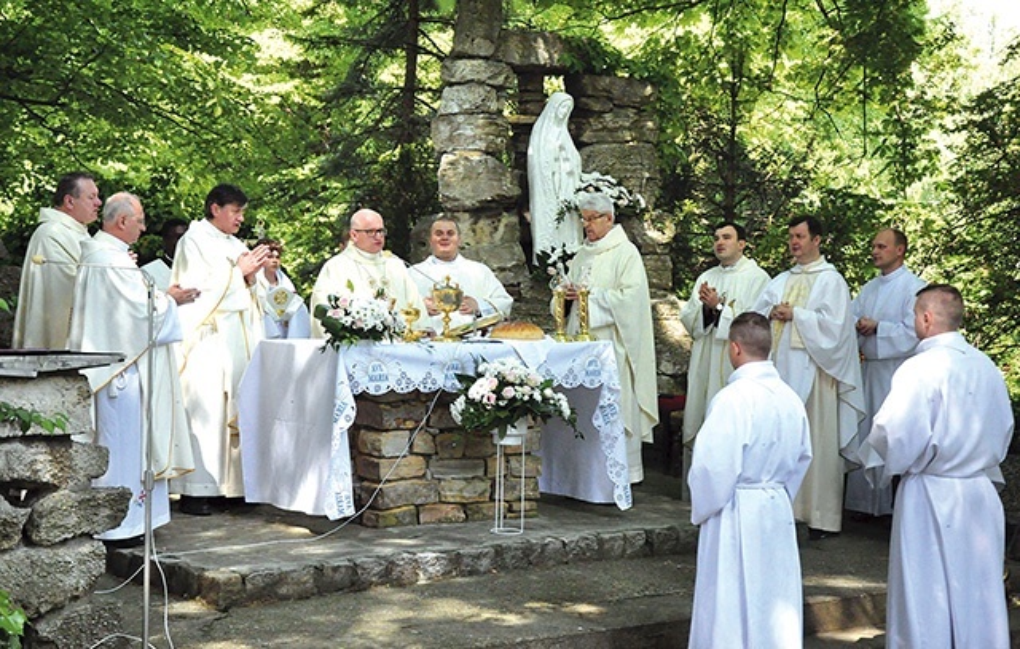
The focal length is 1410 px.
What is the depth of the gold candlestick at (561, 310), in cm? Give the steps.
Edge pixels: (559, 286), (562, 342)
Physical span ≈ 37.5 cm
Span in pixels = sqrt((562 - 559)^2 + (342 - 286)^2) = 56 px
Depth = focal length * physical span / span in pixels = 1410 * 37.5 / 56 = 944.2 cm
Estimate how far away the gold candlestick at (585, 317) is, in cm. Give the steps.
Edge pixels: (580, 286), (584, 341)
Physical span ≈ 36.5 cm
Span in pixels = sqrt((584 - 580)^2 + (341 - 286)^2) = 55 px
Depth = focal length * physical span / span in pixels = 1410 * 36.5 / 55 = 935.7 cm
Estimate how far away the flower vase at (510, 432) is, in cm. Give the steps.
Edge pixels: (493, 442), (528, 427)
Physical span ≈ 21.6 cm
Span in pixels = sqrt((528 - 493)^2 + (442 - 427)^2) = 38 px
Depth = focal length * physical span / span in pixels = 1410 * 21.6 / 38 = 801.5 cm
